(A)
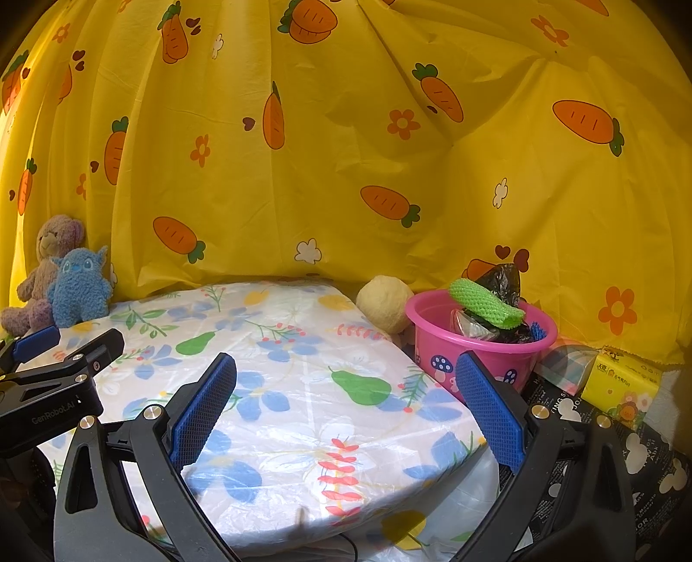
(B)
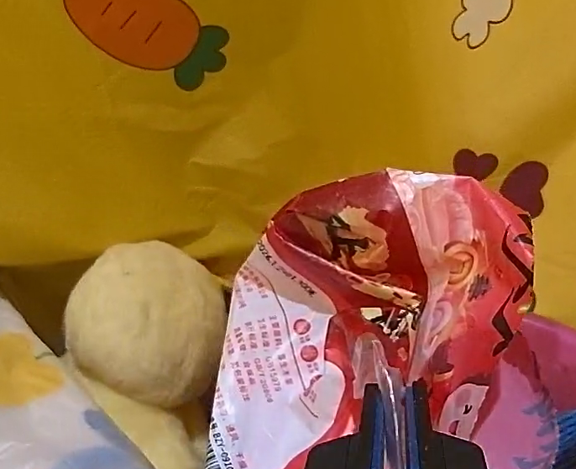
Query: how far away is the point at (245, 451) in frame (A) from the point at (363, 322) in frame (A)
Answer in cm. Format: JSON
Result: {"result_cm": 32.5}
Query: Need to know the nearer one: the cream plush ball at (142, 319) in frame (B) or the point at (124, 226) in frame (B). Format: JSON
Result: {"result": "cream plush ball at (142, 319) in frame (B)"}
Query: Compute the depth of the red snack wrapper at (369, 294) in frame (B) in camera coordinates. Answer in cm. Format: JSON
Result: {"result_cm": 15.6}
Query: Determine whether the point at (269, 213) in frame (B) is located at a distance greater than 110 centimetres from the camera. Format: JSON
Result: {"result": false}
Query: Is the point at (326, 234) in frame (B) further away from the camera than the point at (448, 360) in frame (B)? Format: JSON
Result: {"result": true}
